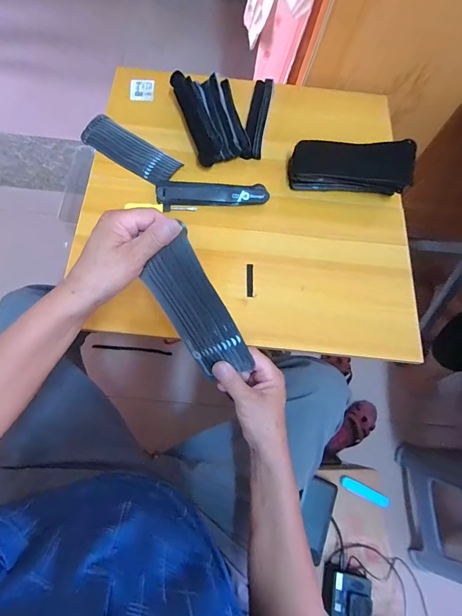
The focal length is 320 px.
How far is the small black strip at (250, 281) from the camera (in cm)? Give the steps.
Opposite edges: (249, 264), (249, 297)
Physical size ≈ 5.8 cm
Size in pixels = 297 - 264 = 33 px
Distance from the camera = focal length × physical size / size in pixels = 320 × 5.8 / 33 = 56.2 cm
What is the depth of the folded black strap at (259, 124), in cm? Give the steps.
Opposite edges: (266, 79), (252, 159)
Physical size ≈ 16.4 cm
Size in pixels = √((266 - 252)² + (159 - 79)²) = 81 px
Distance from the camera = focal length × physical size / size in pixels = 320 × 16.4 / 81 = 64.8 cm
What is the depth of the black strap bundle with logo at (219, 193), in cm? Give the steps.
Opposite edges: (155, 194), (268, 192)
Physical size ≈ 20.8 cm
Size in pixels = √((268 - 155)² + (194 - 192)²) = 113 px
Distance from the camera = focal length × physical size / size in pixels = 320 × 20.8 / 113 = 58.9 cm
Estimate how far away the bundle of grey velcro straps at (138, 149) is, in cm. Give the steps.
Opposite edges: (87, 125), (171, 177)
Physical size ≈ 19.0 cm
Size in pixels = √((171 - 87)² + (177 - 125)²) = 99 px
Distance from the camera = focal length × physical size / size in pixels = 320 × 19.0 / 99 = 61.4 cm
